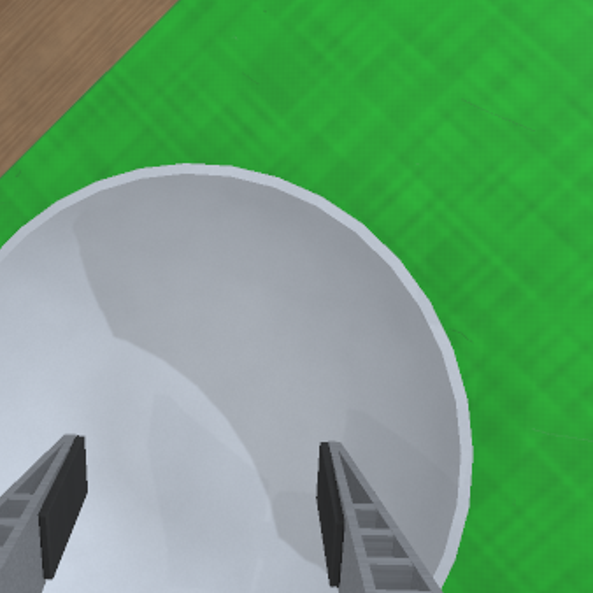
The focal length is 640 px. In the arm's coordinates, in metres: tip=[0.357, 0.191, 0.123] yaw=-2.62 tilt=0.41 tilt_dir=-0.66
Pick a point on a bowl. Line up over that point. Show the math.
Bowl: at (200, 390)
Where the gripper would land: (232, 439)
Gap right in the picture ≈ -0.012 m
Gap up in the picture ≈ 0.015 m
Picture right, in the arm's axes = (cos(yaw), sin(yaw)) = (cos(-2.62), sin(-2.62)) = (-0.867, -0.498)
Picture up, in the arm's axes = (-sin(yaw), cos(yaw)) = (0.498, -0.867)
Move = gap right × picture right + gap up × picture up = -0.012 × (-0.867, -0.498) + 0.015 × (0.498, -0.867) = (0.018, -0.007) m
New position = tip + move = (0.357, 0.191) + (0.018, -0.007) = (0.375, 0.184) m
Length of the move = √(0.018² + (-0.007)²) = 0.019 m
Lined up already (within 0.02 m)? 0.019 < 0.02, so yes
